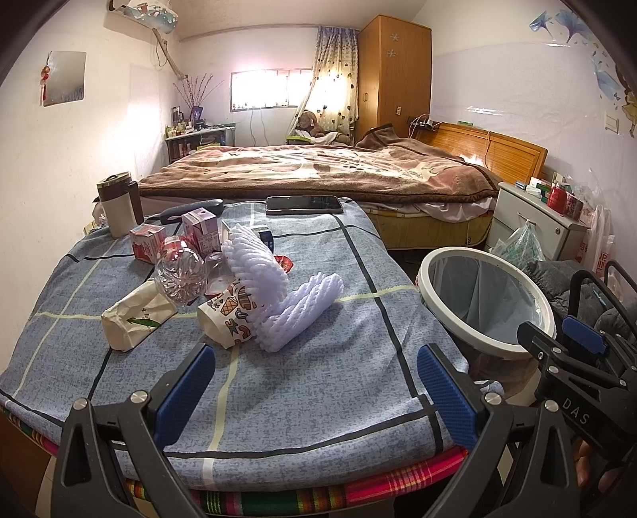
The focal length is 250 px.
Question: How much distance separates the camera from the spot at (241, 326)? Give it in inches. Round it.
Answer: 8 in

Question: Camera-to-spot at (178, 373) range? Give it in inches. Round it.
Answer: 3 in

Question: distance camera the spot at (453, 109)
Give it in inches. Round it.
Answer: 58 in

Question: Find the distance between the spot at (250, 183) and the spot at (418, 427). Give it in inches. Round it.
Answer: 34 in

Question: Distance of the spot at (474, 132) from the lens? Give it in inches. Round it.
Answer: 48 in

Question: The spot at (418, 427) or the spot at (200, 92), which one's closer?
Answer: the spot at (418, 427)

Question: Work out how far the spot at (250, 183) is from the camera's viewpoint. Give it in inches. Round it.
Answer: 32 in

